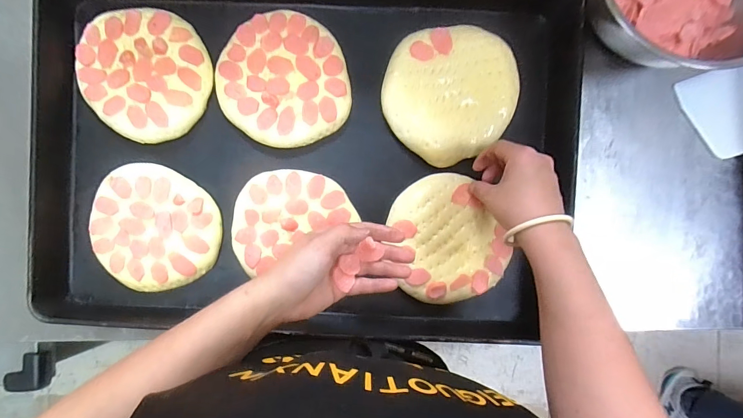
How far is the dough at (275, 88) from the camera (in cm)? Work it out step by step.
Opposite edges: (282, 10), (282, 148)
Physical span ≈ 16.2 cm
Span in the image = 148 − 10 = 138 px
Focal length ≈ 380 px
Depth = focal length × physical span ÷ span in the image = 380 × 16.2 ÷ 138 = 44.6 cm
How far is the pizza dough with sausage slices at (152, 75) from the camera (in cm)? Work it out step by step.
Opposite edges: (74, 74), (213, 74)
Physical span ≈ 16.3 cm
Span in the image = 213 − 74 = 139 px
Depth = focal length × physical span ÷ span in the image = 380 × 16.3 ÷ 139 = 44.6 cm
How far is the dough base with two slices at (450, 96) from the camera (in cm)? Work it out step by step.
Opposite edges: (447, 26), (447, 167)
Physical span ≈ 16.3 cm
Span in the image = 167 − 26 = 141 px
Depth = focal length × physical span ÷ span in the image = 380 × 16.3 ÷ 141 = 43.9 cm
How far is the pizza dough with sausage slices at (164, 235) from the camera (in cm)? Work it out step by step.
Opposite edges: (88, 228), (223, 228)
Physical span ≈ 15.9 cm
Span in the image = 223 − 88 = 135 px
Depth = focal length × physical span ÷ span in the image = 380 × 15.9 ÷ 135 = 44.8 cm
